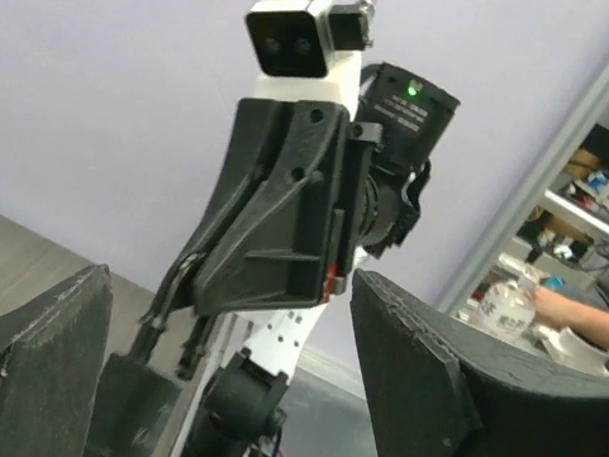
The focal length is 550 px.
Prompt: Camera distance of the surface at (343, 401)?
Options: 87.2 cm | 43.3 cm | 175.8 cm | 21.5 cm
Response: 87.2 cm

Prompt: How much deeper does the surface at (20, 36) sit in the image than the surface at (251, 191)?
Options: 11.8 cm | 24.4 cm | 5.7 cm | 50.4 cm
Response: 50.4 cm

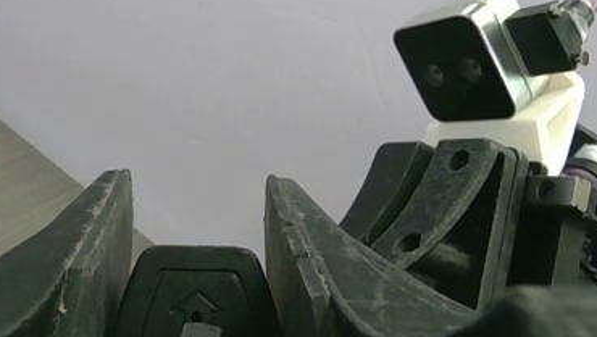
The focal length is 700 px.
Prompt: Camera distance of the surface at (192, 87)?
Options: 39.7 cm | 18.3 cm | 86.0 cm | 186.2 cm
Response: 86.0 cm

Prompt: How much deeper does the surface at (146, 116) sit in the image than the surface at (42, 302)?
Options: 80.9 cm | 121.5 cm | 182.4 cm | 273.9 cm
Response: 80.9 cm

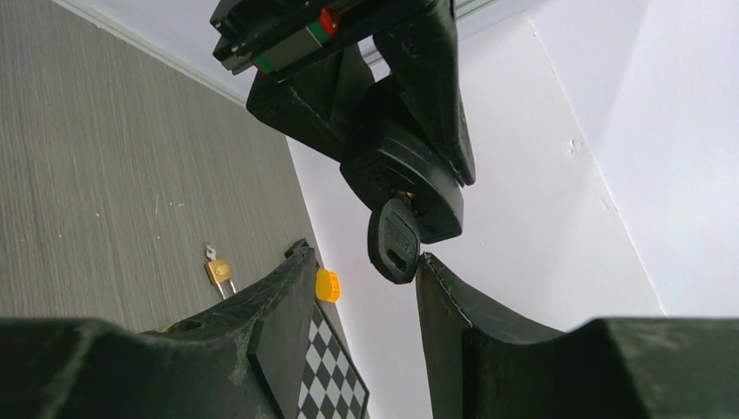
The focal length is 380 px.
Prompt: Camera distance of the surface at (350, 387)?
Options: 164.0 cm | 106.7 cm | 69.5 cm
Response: 69.5 cm

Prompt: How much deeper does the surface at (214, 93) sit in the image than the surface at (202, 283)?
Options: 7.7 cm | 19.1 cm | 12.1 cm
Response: 19.1 cm

